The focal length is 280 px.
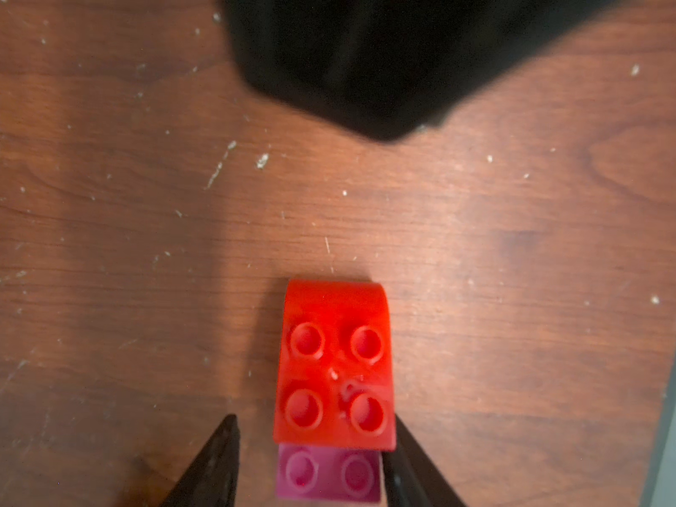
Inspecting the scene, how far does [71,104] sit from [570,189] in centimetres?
18.5

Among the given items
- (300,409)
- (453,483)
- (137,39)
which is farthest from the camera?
(453,483)

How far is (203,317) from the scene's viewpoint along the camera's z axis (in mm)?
109

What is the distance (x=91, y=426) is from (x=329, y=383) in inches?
4.55

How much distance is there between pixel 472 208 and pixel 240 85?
0.308ft

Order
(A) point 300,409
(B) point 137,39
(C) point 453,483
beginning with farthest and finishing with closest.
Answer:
(C) point 453,483 → (B) point 137,39 → (A) point 300,409

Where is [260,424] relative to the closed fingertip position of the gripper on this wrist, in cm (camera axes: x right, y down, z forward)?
(-2.5, 1.5, 2.2)

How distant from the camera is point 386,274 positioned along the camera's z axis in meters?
0.110

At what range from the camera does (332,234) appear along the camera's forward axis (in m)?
0.108

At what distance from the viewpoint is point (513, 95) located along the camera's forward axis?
10.6 cm

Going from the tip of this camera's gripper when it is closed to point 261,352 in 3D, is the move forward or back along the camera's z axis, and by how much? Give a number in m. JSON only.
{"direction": "forward", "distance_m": 0.018}

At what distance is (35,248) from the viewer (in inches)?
4.04

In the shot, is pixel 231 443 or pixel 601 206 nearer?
pixel 231 443

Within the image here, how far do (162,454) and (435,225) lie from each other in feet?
0.474

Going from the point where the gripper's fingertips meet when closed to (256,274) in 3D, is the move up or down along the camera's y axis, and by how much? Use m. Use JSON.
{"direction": "up", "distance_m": 0.045}

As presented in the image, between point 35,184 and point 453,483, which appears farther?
point 453,483

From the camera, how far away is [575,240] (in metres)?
0.113

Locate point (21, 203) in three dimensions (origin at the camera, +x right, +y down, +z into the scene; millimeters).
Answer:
(-124, -18, 100)

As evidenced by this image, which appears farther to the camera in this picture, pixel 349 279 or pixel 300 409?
pixel 349 279

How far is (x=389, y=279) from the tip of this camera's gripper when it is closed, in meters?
0.054

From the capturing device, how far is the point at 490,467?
0.123 metres

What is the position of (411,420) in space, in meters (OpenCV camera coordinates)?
(0.029, 0.064, 0.118)

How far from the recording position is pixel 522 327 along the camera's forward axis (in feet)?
0.381

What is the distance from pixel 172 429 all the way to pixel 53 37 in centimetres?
14.8

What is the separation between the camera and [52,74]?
96 mm

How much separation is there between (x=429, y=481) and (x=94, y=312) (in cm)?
13.0

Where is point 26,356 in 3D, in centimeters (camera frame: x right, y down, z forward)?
(-13.2, 4.1, 10.7)
